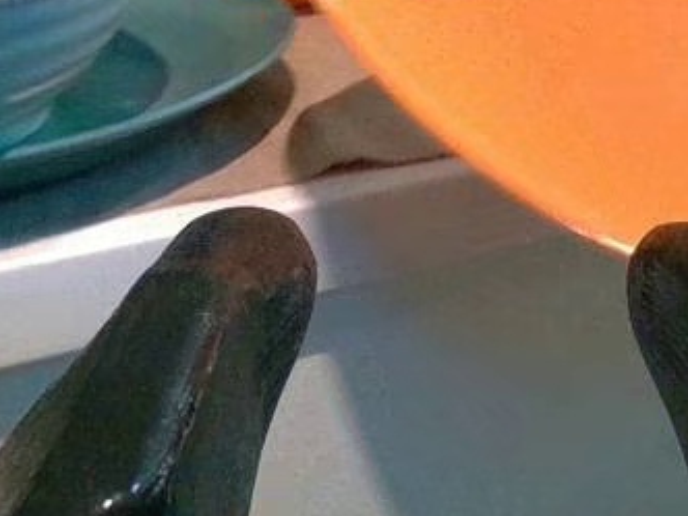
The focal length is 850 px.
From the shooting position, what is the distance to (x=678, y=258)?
0.09 metres

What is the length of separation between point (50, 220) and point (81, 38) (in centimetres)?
5.8

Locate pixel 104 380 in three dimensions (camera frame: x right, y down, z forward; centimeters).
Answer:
(-1.9, 0.9, 6.9)

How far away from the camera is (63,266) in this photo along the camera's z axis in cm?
24.7

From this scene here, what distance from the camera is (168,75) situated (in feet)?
1.12

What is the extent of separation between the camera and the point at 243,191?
27.3 centimetres

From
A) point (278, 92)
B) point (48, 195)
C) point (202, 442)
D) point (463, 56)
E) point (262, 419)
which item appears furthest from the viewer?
point (278, 92)

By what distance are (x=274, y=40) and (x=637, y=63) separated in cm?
17.4

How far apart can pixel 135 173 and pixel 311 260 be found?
195 millimetres

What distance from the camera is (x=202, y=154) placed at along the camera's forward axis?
0.966 feet

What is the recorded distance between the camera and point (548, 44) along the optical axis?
0.600ft

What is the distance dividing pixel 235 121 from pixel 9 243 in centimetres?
9.8

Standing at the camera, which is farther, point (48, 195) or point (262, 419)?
point (48, 195)

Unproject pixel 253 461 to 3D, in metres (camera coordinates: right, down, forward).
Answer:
(-0.009, 0.020, 0.087)

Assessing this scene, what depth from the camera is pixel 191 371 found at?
0.07m

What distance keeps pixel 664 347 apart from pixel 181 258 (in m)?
0.05

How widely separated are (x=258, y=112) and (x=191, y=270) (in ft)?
0.81

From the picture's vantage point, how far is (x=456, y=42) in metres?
0.18

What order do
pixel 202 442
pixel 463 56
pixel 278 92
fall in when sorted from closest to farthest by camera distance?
pixel 202 442
pixel 463 56
pixel 278 92

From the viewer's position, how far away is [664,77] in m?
0.17

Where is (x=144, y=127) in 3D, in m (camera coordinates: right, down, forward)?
(-0.060, -0.040, 0.257)

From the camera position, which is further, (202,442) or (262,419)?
(262,419)

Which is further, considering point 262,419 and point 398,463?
point 398,463
